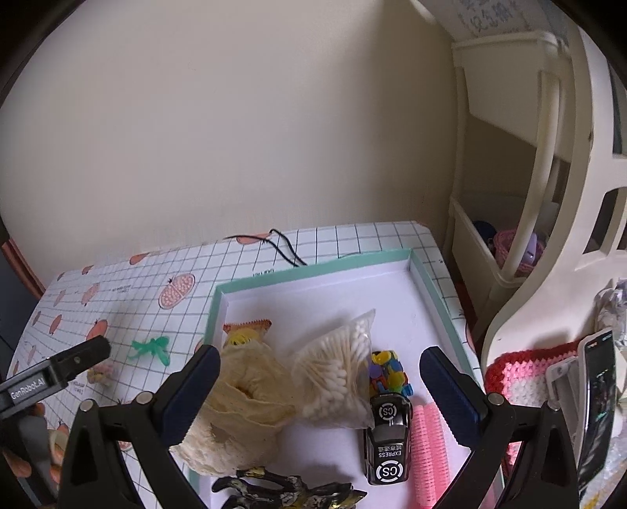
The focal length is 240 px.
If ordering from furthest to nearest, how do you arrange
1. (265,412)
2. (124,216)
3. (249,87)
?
(124,216)
(249,87)
(265,412)

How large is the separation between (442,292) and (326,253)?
158mm

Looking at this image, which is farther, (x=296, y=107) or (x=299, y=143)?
(x=299, y=143)

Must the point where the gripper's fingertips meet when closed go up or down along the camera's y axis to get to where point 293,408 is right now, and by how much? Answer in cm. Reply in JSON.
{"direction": "down", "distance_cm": 5.5}

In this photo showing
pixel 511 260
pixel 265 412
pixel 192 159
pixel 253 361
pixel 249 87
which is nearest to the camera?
pixel 265 412

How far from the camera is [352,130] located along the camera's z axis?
323 millimetres

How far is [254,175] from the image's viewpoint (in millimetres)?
384

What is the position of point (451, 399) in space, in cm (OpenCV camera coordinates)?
(4.9, 4.5, 7.0)

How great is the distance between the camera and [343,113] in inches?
11.95

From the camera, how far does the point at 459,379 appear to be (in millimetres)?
72

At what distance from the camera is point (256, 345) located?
0.607 ft

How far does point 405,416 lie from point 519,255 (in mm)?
206

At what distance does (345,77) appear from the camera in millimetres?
261

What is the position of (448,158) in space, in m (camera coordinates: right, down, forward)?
(0.222, -0.201, 0.330)

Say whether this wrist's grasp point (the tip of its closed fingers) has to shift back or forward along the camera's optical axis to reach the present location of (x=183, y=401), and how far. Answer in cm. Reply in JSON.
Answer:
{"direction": "back", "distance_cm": 6.4}

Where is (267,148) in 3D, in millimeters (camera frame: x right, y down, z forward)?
(-83, -211, 349)

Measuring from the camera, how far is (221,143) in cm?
34.0

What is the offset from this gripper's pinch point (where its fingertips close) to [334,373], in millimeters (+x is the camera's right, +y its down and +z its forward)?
(10, 29, 23)

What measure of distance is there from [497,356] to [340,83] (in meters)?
0.40

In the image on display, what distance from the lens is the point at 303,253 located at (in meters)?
0.33

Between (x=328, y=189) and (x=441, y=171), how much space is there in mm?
204

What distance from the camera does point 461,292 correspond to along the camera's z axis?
396 millimetres

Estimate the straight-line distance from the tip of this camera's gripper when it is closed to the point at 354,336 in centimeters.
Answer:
4.7

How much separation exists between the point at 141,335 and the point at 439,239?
55.4 cm

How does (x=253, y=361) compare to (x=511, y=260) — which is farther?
(x=511, y=260)

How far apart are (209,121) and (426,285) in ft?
1.32

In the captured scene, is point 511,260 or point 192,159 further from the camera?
point 192,159
